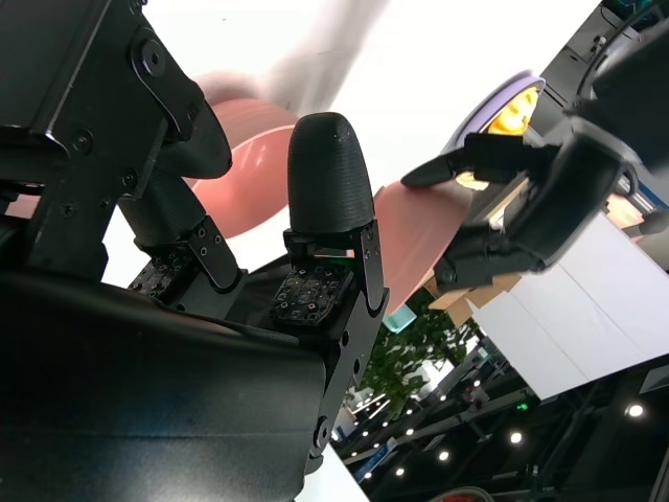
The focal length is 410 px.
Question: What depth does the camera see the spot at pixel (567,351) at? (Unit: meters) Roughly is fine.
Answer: Its depth is about 2.16 m.

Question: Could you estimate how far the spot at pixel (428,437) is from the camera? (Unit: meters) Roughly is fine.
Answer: The spot at pixel (428,437) sits about 4.70 m away.

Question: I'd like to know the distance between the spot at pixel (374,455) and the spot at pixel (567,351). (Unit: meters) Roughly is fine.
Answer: I get 3.30 m.

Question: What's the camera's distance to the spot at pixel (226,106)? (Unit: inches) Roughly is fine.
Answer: Around 11 in.

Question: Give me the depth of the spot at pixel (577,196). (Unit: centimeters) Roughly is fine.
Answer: Around 26 cm.

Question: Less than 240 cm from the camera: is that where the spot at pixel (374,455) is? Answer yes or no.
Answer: No.

